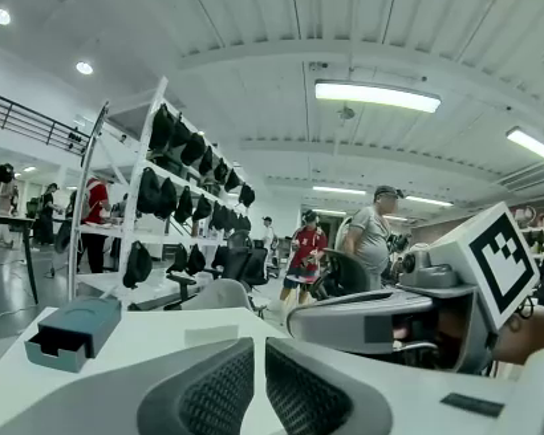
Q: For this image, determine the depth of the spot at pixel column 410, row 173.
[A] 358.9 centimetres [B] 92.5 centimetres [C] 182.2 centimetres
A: [A] 358.9 centimetres
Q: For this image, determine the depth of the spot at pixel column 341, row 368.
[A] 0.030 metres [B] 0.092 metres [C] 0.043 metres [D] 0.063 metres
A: [D] 0.063 metres
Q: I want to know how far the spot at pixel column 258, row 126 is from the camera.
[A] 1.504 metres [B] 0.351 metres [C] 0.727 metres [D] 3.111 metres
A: [D] 3.111 metres
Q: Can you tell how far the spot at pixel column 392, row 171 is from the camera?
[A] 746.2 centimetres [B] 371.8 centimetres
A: [B] 371.8 centimetres
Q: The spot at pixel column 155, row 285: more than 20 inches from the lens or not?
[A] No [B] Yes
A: [B] Yes
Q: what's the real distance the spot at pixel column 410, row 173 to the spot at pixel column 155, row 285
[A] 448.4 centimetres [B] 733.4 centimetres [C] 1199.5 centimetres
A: [A] 448.4 centimetres
